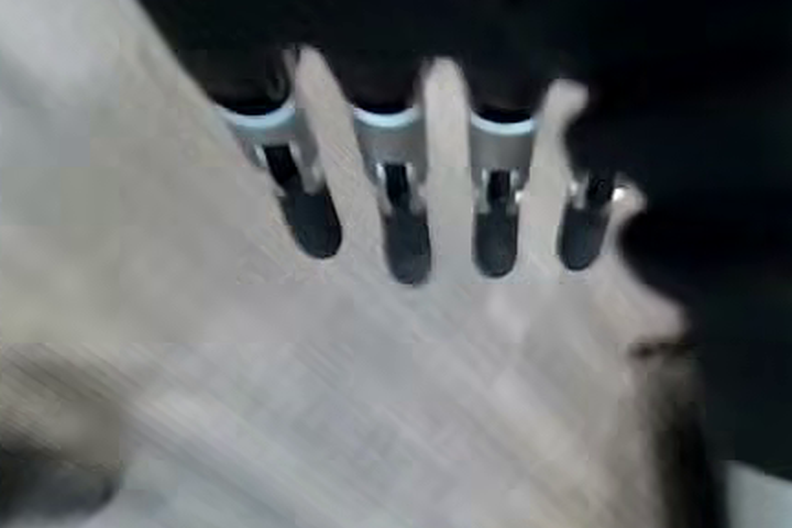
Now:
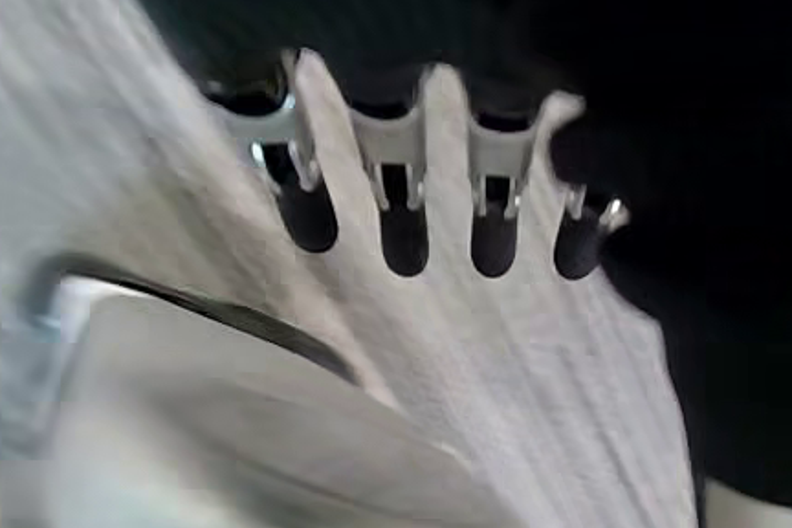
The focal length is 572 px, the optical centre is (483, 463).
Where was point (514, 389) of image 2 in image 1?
[277, 460]
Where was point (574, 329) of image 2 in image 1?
[317, 393]
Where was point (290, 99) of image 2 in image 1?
on the gripper
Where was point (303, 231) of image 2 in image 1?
on the gripper
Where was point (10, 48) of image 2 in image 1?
out of view
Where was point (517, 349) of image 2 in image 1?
[269, 426]
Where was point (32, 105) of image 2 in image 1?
out of view
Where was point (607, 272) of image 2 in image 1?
on the gripper
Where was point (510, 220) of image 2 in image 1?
on the gripper
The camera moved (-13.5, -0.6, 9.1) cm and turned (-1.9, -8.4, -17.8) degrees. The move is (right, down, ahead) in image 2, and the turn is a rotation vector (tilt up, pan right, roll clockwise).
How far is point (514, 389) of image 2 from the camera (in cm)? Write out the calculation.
Same point in image 1: (277, 460)
Lens distortion: small
Corrected for the turn = (277, 460) rotated by (1.9, 8.4, 17.8) degrees = (379, 394)
Shift in x = 379 - 514 = -135 px
Pixels from centre = 379 - 483 = -104 px
Depth = (focal length * move right - pixels from centre * move ahead) / shift = (572 * (-13.5) - (-104) * 9.1) / (-135) = (-7722 - (-946.4)) / (-135) = -6775.6 / (-135) = 50.2 cm
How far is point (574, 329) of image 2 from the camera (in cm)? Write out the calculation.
Same point in image 1: (317, 393)
Lens distortion: small
Corrected for the turn = (317, 393) rotated by (1.9, 8.4, 17.8) degrees = (434, 342)
Shift in x = 434 - 574 = -140 px
Pixels from centre = 434 - 483 = -49 px
Depth = (focal length * move right - pixels from centre * move ahead) / shift = (572 * (-13.5) - (-49) * 9.1) / (-140) = (-7722 - (-445.9)) / (-140) = -7276.1 / (-140) = 52.0 cm
